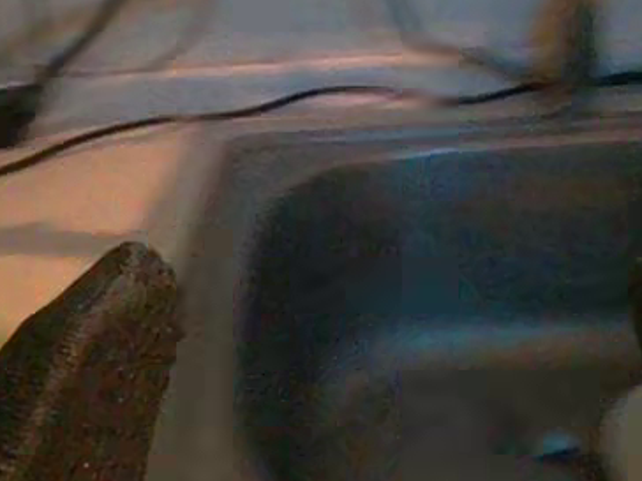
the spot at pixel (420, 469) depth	458 mm
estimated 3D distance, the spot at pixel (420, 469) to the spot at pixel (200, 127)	290 mm
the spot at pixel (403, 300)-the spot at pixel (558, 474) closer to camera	the spot at pixel (558, 474)
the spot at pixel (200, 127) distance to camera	535 mm
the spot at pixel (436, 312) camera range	531 mm
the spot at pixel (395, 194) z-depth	490 mm
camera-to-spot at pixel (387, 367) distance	522 mm
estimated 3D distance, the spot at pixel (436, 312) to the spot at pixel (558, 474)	142 mm
